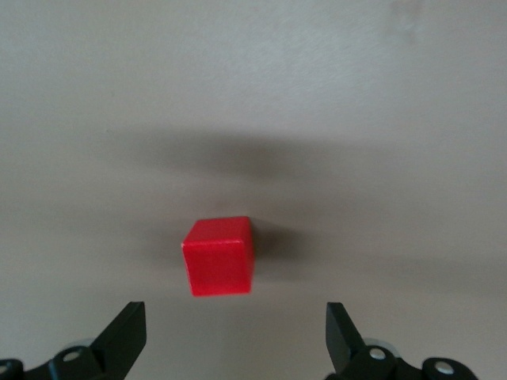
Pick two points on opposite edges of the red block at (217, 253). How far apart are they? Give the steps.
Actual span ≈ 6.4 cm
Opposite edges: (215, 219), (221, 295)
Span in the image = √((221 − 215)² + (295 − 219)²) = 76 px
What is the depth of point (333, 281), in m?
0.29
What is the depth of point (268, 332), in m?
0.32
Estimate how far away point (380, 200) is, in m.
0.27
